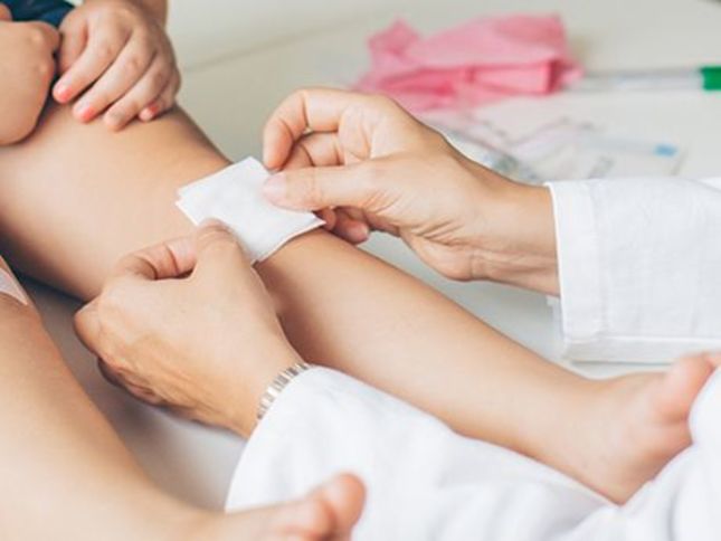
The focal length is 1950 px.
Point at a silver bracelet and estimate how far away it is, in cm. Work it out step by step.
Pixel: (280, 387)
Endpoints: (256, 419), (302, 361)
Size in the image = sqrt((302 - 256)^2 + (419 - 361)^2) = 74 px
Actual size ≈ 4.1 cm
Distance = focal length * actual size / size in the image = 1950 * 4.1 / 74 = 108.0 cm
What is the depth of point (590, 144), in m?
1.518
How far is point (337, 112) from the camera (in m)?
1.276
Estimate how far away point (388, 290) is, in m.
1.204
